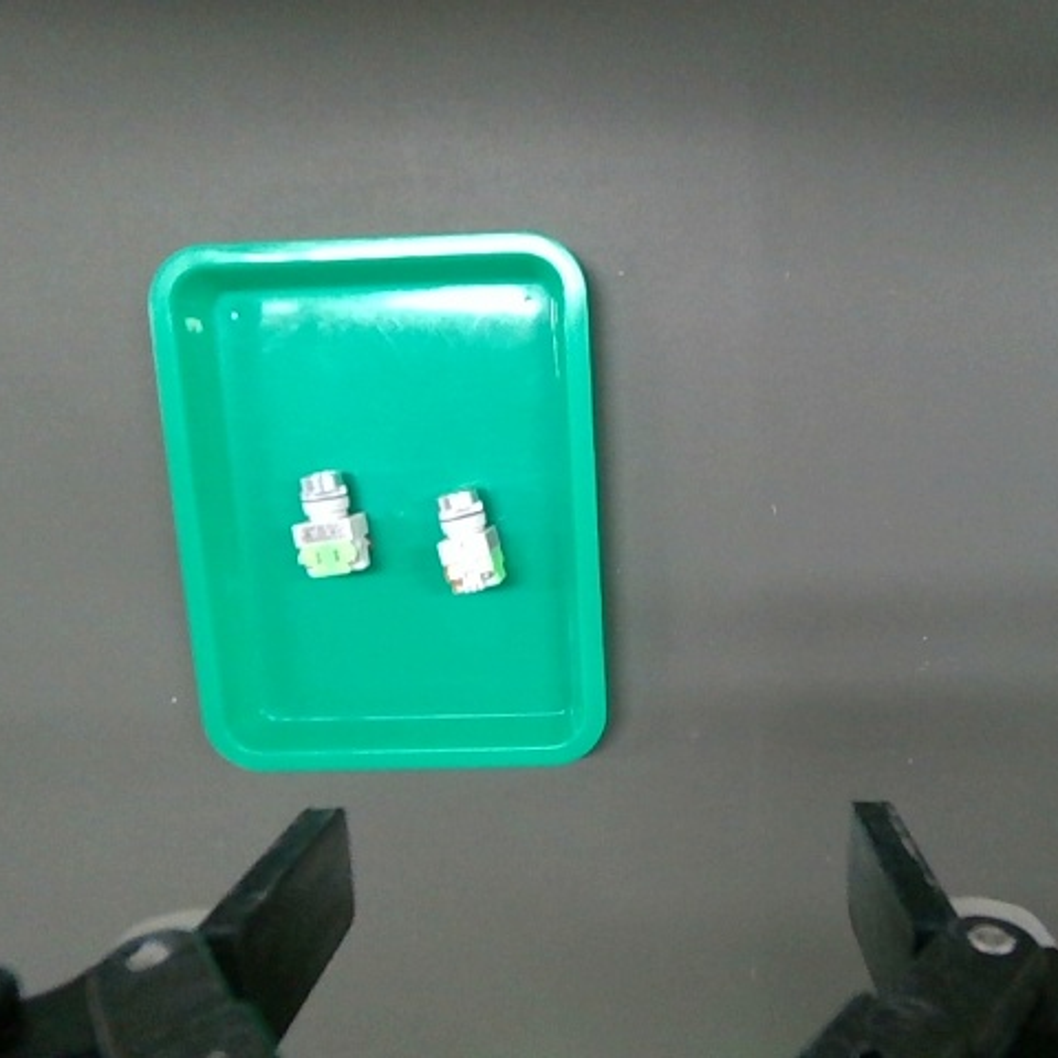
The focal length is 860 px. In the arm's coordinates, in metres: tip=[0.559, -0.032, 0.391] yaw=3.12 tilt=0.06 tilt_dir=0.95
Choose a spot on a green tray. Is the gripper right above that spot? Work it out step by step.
Green tray: pixel (408, 364)
Spot straight below the gripper: (661, 551)
Gap right in the image ≈ -0.158 m
Gap up in the image ≈ 0.123 m
Image right, in the arm's axes = (cos(yaw), sin(yaw)) = (cos(3.12), sin(3.12)) = (-1.000, 0.022)
Image up, in the arm's axes = (-sin(yaw), cos(yaw)) = (-0.022, -1.000)
Move = gap right · image right + gap up · image up = -0.158 · (-1.000, 0.022) + 0.123 · (-0.022, -1.000) = (0.155, -0.126) m
Goal = tip + move = (0.559, -0.032) + (0.155, -0.126) = (0.714, -0.158) m
Distance to move = √(0.155² + (-0.126)²) = 0.200 m
Lined up (within 0.02 m)? 0.200 ≥ 0.02, so no
